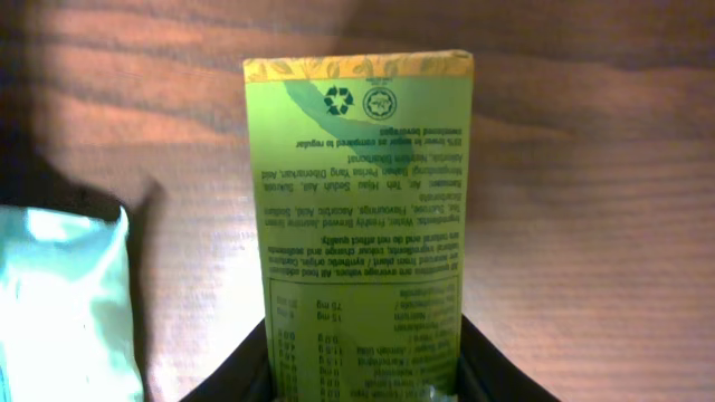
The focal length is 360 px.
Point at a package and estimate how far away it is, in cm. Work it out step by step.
Position in the image: (359, 117)
Endpoints: (258, 233), (464, 225)
Size in the image = √((464 - 258)² + (233 - 225)²) = 206 px
True size ≈ 3.7 cm
Depth = focal length · true size / size in the image = 360 · 3.7 / 206 = 6.5 cm
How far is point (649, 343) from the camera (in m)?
0.12
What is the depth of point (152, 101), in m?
0.12
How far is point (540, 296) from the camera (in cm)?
12.3
